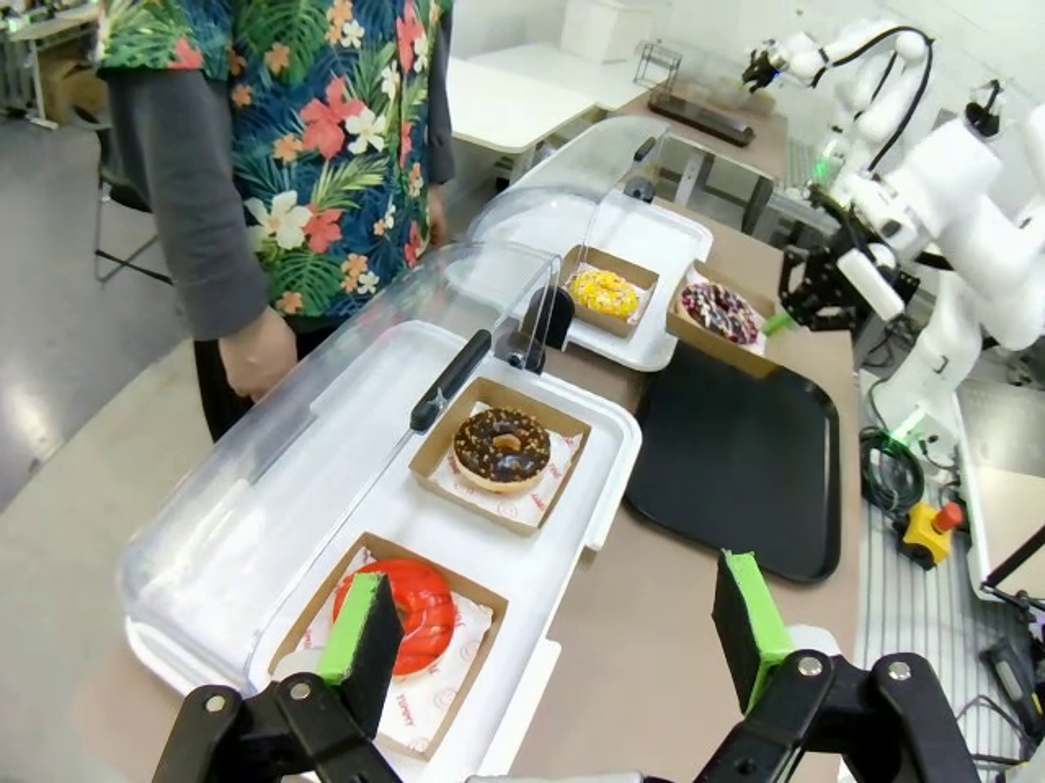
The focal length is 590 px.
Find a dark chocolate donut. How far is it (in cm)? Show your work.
Location: (502, 444)
Edge pixels: (454, 446), (549, 446)
Span in the image = 549 − 454 = 95 px
Physical span ≈ 9.1 cm
Depth = focal length × physical span ÷ span in the image = 590 × 9.1 ÷ 95 = 56.5 cm
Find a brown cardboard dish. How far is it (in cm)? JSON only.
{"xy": [572, 428], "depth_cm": 60.2}
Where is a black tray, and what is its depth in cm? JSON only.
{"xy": [738, 468], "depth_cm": 64.4}
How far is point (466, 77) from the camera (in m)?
1.50
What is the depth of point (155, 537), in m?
0.38
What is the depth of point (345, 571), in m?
0.44
